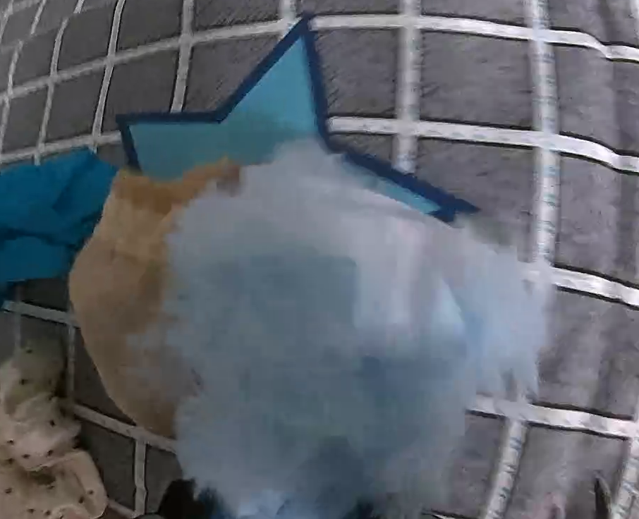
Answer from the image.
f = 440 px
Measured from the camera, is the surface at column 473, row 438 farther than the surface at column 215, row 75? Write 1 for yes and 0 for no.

0

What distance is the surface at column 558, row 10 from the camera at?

about 0.110 metres

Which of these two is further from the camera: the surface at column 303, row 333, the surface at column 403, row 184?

the surface at column 403, row 184

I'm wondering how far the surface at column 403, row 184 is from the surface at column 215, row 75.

about 0.080 metres

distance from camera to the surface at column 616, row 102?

about 0.104 metres

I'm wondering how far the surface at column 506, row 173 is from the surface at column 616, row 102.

about 0.046 metres

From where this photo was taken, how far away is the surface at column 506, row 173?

about 0.115 metres

